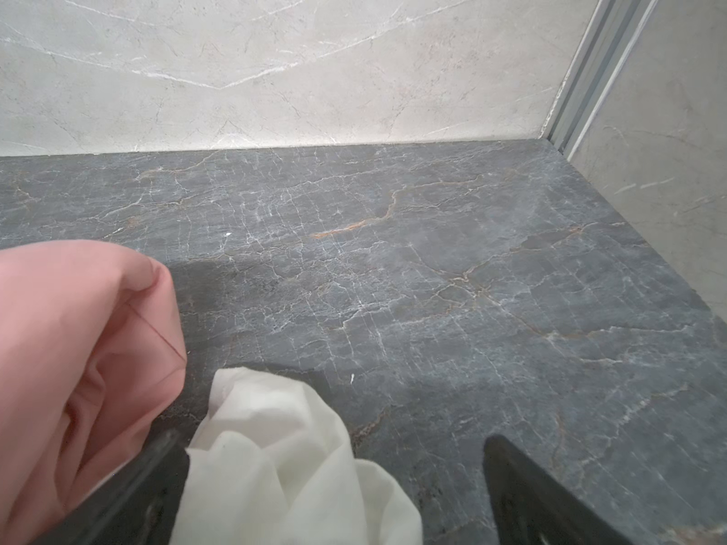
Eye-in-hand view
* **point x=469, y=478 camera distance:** 16.4 centimetres.
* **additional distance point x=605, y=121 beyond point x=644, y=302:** 15.0 centimetres.
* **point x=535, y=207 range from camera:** 31.8 centimetres.
